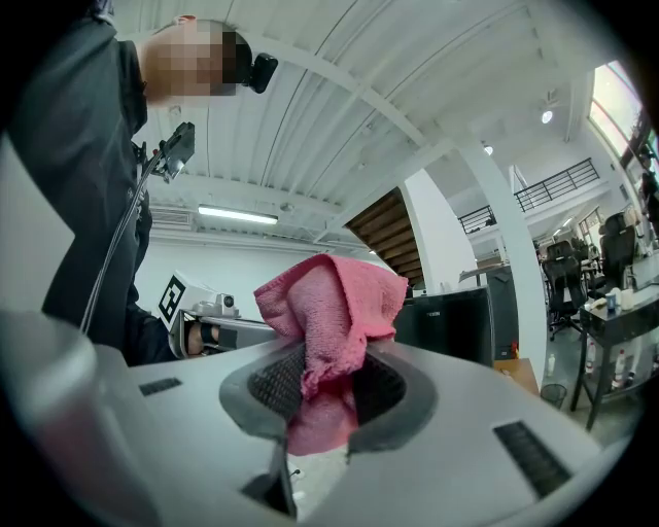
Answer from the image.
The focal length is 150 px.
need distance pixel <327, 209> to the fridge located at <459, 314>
2.48 metres
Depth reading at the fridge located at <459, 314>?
0.46 metres
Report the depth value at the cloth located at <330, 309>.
0.09 metres
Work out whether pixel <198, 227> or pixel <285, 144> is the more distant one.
Pixel <198, 227>
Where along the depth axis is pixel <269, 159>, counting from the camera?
1.64 metres
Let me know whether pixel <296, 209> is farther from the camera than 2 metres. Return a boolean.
True
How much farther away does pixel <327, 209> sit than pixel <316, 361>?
2.55 metres
